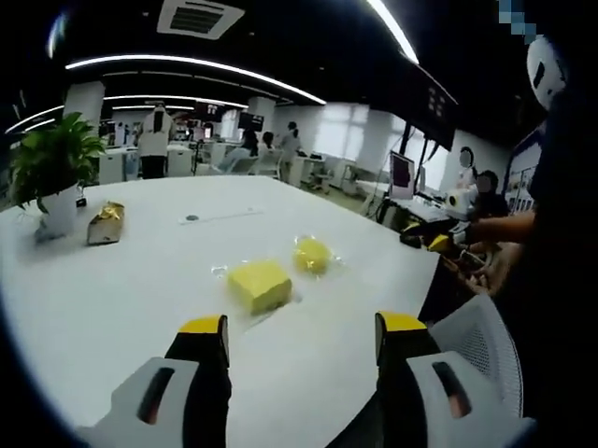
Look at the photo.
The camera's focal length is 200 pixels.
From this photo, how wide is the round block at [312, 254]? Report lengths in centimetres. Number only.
7.4
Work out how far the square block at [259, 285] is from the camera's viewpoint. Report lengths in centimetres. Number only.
28.8
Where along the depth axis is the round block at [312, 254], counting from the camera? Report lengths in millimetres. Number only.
413
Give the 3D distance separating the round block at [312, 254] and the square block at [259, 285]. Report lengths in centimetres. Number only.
15.6
